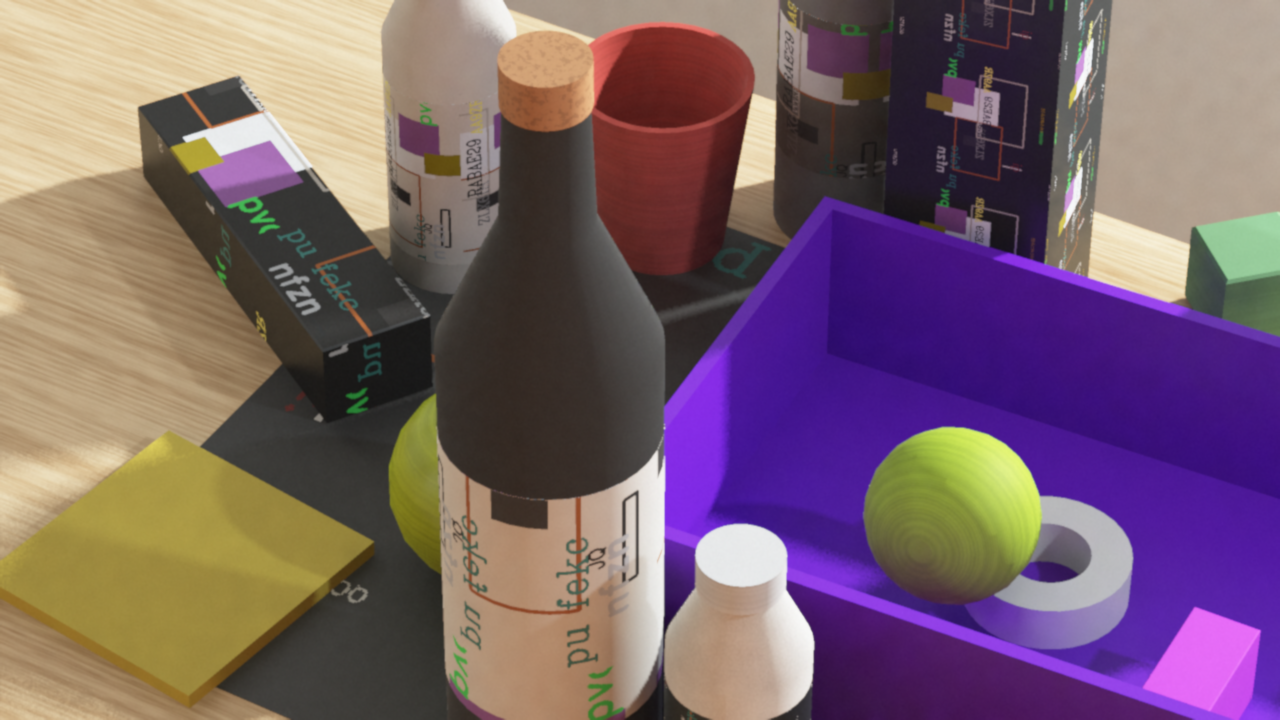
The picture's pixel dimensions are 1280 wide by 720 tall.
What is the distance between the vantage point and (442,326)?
144.7 cm

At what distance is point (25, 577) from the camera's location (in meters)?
1.627

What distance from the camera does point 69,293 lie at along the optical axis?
1.763 metres

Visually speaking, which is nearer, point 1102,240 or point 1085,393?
point 1085,393

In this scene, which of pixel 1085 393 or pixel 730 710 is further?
pixel 1085 393

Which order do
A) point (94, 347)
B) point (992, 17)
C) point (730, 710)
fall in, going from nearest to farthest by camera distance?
point (730, 710) < point (992, 17) < point (94, 347)

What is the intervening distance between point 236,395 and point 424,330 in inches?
3.15

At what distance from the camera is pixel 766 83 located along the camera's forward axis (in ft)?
7.615

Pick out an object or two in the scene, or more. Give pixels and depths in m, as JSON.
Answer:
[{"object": "tile", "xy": [180, 567], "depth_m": 1.631}, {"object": "cup", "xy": [668, 141], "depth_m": 1.716}]

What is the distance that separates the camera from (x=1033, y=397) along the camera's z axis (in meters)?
1.694

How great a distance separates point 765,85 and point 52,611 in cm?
79.8

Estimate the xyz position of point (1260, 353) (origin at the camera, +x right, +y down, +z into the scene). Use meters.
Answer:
(0.229, -0.002, 1.628)

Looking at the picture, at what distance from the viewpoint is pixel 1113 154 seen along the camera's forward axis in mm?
2226

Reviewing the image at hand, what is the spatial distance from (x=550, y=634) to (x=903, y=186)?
0.282 metres

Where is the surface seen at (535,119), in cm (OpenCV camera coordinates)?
(-3.2, -7.5, 137.4)

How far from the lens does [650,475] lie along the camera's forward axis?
146.6 centimetres

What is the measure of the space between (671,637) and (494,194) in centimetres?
31.4

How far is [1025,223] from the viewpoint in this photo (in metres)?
1.669
